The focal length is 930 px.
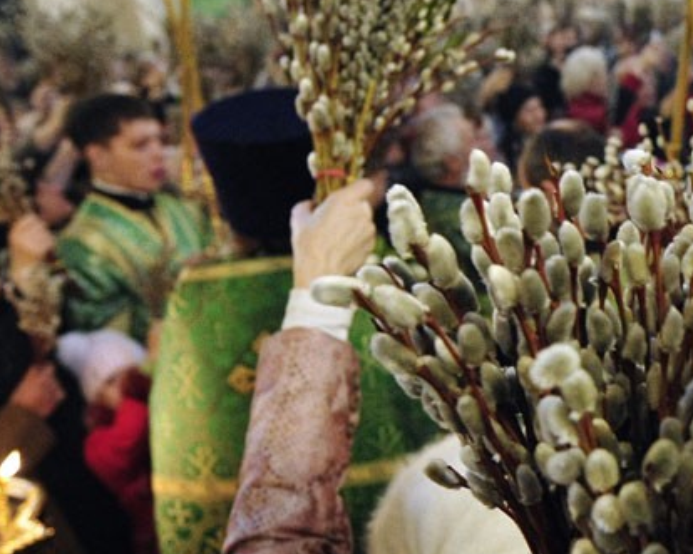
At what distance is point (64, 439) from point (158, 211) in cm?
106

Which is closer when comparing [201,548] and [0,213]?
[201,548]

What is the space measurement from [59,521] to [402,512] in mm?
1140

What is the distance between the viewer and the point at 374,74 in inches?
63.1

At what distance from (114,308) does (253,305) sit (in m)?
1.65

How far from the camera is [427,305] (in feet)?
2.11

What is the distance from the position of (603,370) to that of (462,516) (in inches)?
23.9

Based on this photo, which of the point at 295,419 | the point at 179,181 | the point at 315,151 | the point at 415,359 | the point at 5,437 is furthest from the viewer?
the point at 179,181

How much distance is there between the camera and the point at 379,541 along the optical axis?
1.30 metres

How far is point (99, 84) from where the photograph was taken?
6.83 meters

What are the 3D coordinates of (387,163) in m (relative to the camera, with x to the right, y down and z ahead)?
(0.14, -0.35, 2.97)

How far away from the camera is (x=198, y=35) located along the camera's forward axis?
8.46 metres

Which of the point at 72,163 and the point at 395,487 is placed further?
the point at 72,163

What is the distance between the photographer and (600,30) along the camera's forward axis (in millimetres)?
8311

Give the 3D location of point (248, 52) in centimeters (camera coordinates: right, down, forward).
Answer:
(-68, -163, 713)

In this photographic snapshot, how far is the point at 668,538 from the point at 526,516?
0.11 metres

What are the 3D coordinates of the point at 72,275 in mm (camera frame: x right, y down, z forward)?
(-899, 3, 3285)

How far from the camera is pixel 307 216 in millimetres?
1514

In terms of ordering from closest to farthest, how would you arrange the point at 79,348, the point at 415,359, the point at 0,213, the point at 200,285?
1. the point at 415,359
2. the point at 200,285
3. the point at 79,348
4. the point at 0,213

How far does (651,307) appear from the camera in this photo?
65 centimetres

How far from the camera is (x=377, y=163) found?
8.64 ft

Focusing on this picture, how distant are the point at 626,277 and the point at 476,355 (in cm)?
12

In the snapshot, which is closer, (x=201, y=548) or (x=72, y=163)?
(x=201, y=548)
